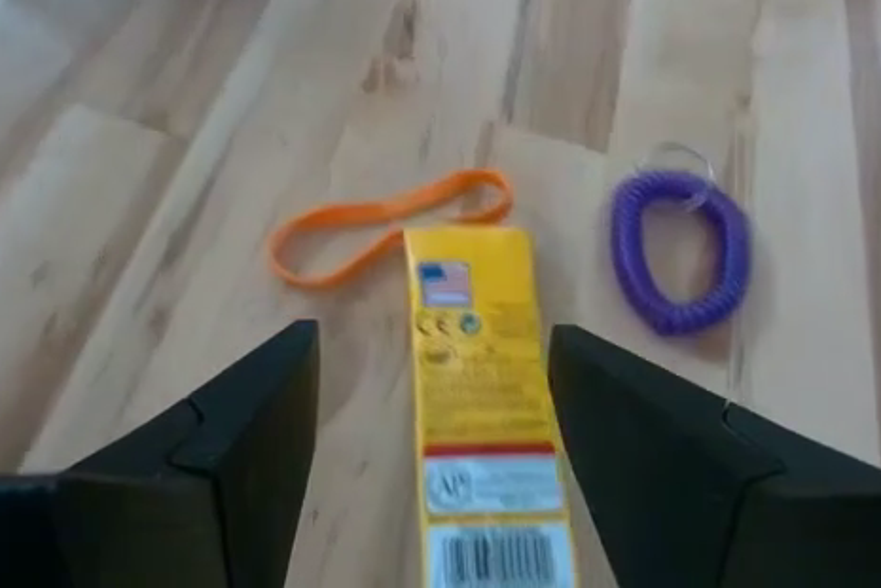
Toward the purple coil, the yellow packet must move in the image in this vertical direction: up.
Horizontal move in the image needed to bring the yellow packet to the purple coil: right.
